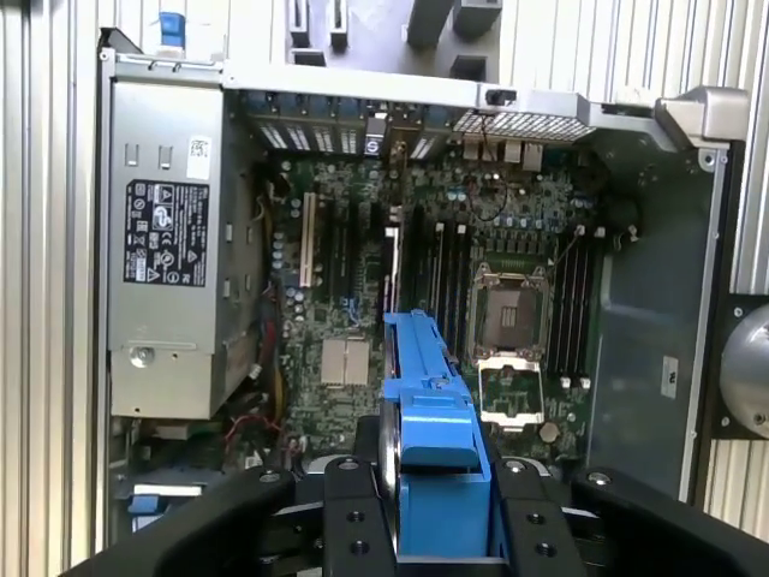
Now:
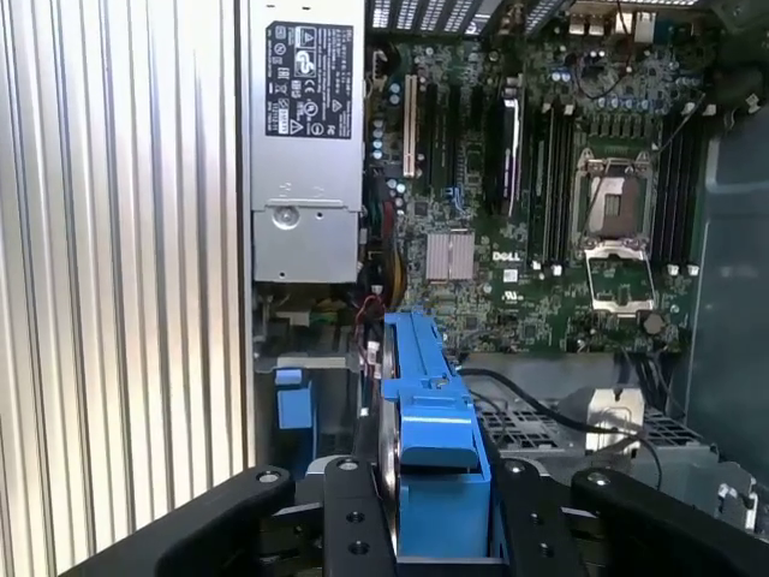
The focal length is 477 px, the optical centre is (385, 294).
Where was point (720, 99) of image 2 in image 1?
[611, 220]
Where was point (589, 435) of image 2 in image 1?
hidden
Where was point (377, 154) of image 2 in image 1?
[277, 264]
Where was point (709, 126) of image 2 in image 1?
[603, 244]
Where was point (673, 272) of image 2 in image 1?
[565, 384]
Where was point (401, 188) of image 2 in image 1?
[300, 296]
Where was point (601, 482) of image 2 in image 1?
on the gripper
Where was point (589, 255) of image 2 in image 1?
[482, 366]
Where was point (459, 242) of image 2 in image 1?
[355, 348]
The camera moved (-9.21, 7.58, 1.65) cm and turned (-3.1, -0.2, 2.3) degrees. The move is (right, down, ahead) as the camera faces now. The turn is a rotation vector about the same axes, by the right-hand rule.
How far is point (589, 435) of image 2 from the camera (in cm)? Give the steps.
Same point in image 1: hidden, so can't triangulate
Depth by eye ≈ 39.0 cm
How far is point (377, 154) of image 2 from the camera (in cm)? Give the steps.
Same point in image 1: (277, 264)
Lens distortion: small
Without the rotation = (277, 264) rotated by (3.1, 0.2, -2.3) degrees = (277, 242)
Parallax in x = 277 - 377 = -100 px
Pixels from centre = 277 - 385 = -108 px
Depth = (focal length × move right - pixels from centre × move ahead) / parallax = (477 × (-9.21) - (-108) × 1.65) / (-100) = (-4393.17 - (-178.2)) / (-100) = -4214.97 / (-100) = 42.1 cm
